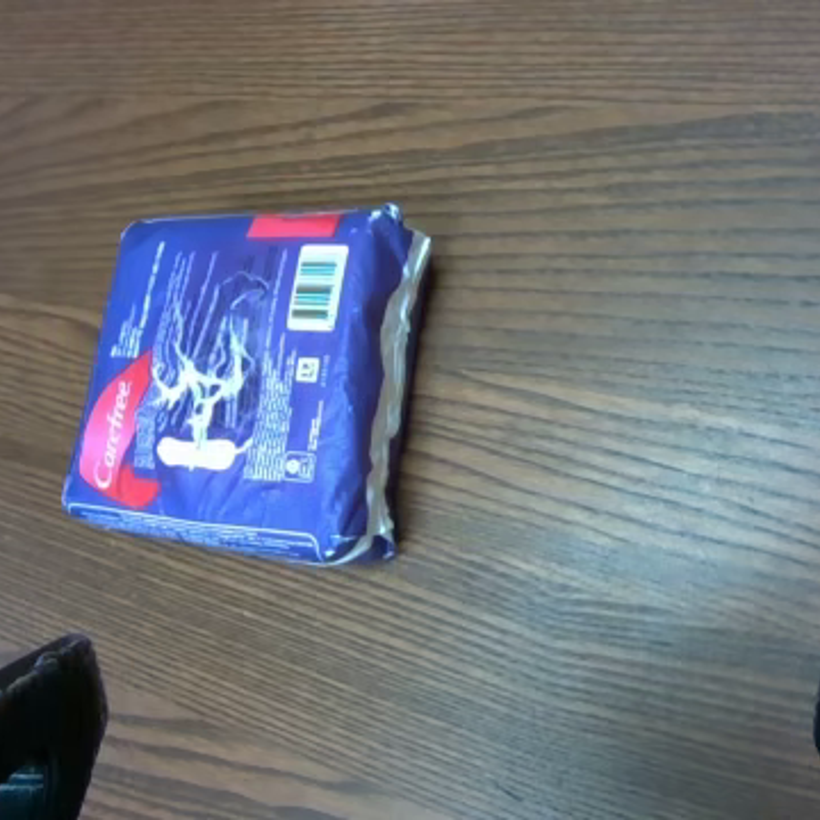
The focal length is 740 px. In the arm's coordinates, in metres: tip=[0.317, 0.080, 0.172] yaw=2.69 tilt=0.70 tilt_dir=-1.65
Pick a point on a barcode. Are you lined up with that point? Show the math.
Barcode: at (322, 258)
Spot straight below the gripper: (607, 608)
Error right in the picture ≈ -0.091 m
Error up in the picture ≈ 0.124 m
Picture right, in the arm's axes = (cos(yaw), sin(yaw)) = (cos(2.69), sin(2.69)) = (-0.900, 0.436)
Picture up, in the arm's axes = (-sin(yaw), cos(yaw)) = (-0.436, -0.900)
Move = error right × picture right + error up × picture up = -0.091 × (-0.900, 0.436) + 0.124 × (-0.436, -0.900) = (0.028, -0.151) m
New position = tip + move = (0.317, 0.080) + (0.028, -0.151) = (0.345, -0.071) m
Length of the move = √(0.028² + (-0.151)²) = 0.154 m
Lined up (within 0.02 m)? 0.154 ≥ 0.02, so no
